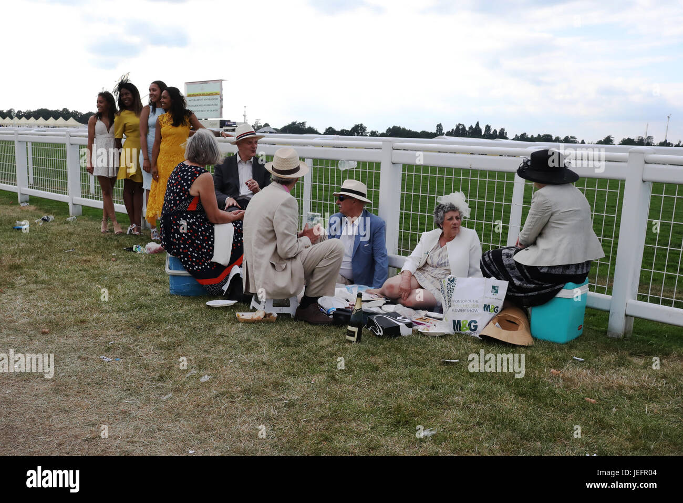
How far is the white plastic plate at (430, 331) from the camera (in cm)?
497.7
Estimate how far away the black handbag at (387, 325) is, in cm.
491.4
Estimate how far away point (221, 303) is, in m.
5.688
